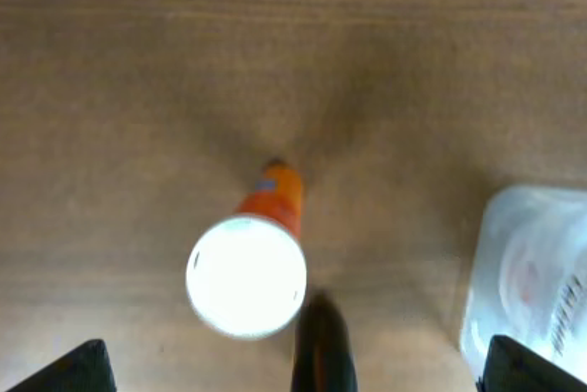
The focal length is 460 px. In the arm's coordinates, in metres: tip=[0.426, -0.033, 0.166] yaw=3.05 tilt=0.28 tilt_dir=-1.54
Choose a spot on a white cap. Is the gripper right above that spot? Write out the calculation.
White cap: pixel (245, 264)
Going straight down, the gripper lands at: (304, 294)
Gap right in the image ~ -0.017 m
Gap up in the image ~ 0.008 m
Image right, in the arm's axes = (cos(yaw), sin(yaw)) = (cos(3.05), sin(3.05)) = (-0.996, 0.091)
Image up, in the arm's axes = (-sin(yaw), cos(yaw)) = (-0.091, -0.996)
Move = gap right * image right + gap up * image up = -0.017 * (-0.996, 0.091) + 0.008 * (-0.091, -0.996) = (0.016, -0.010) m
Goal = tip + move = (0.426, -0.033) + (0.016, -0.010) = (0.442, -0.043) m
Length of the move = sqrt(0.016**2 + (-0.010)**2) = 0.019 m
Lined up (within 0.02 m)? 0.019 < 0.02, so yes
